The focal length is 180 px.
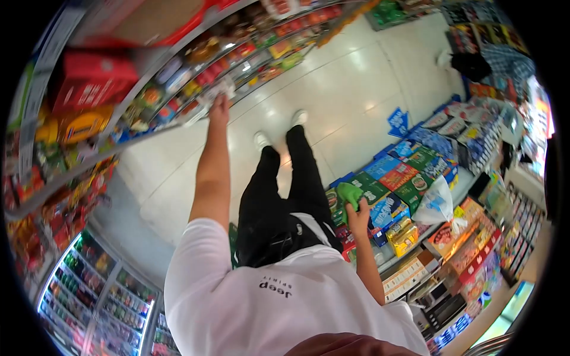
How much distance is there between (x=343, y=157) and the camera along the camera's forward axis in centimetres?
146.4

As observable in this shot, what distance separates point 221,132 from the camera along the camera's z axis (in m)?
0.48

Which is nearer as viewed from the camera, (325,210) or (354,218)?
(354,218)

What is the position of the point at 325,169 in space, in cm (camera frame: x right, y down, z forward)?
(37.9, -8.8, 151.4)

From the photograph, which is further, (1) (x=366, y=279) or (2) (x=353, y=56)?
(2) (x=353, y=56)

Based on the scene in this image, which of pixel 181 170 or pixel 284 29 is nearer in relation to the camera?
pixel 284 29

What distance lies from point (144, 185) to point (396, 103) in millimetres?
2289

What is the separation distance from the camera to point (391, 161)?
50.05 inches

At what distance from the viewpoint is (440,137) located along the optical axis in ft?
3.47

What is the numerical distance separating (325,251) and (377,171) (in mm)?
1134

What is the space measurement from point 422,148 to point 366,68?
2.568 ft

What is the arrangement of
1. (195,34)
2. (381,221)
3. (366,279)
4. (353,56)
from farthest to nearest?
1. (353,56)
2. (381,221)
3. (366,279)
4. (195,34)

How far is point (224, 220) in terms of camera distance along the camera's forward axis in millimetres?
334

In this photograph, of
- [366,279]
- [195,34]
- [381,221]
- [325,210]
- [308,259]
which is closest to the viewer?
[195,34]

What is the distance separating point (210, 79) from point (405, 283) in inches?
51.32

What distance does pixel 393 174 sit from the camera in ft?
3.82

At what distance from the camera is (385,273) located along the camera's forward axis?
0.90m

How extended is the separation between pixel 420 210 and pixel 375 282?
697 millimetres

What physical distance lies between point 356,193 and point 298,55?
0.96 meters

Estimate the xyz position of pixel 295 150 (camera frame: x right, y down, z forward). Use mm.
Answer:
(83, -164, 1009)

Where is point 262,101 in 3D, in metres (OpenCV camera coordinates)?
(-0.128, -0.568, 1.235)

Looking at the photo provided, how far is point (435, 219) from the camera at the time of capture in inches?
31.49

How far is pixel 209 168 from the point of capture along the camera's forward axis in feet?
1.28
